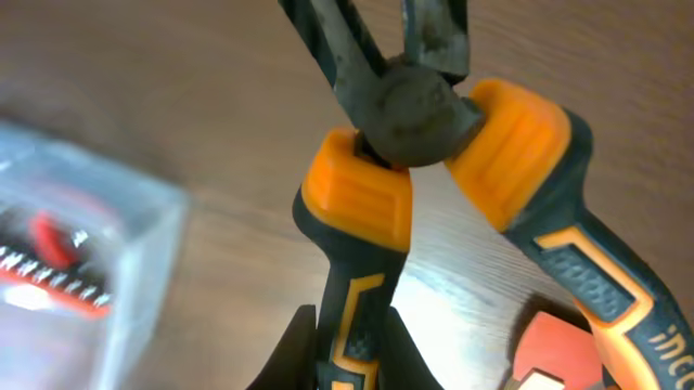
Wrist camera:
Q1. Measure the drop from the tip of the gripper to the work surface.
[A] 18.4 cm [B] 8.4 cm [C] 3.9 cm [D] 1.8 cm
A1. A

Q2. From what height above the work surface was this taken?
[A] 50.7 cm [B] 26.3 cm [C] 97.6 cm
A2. B

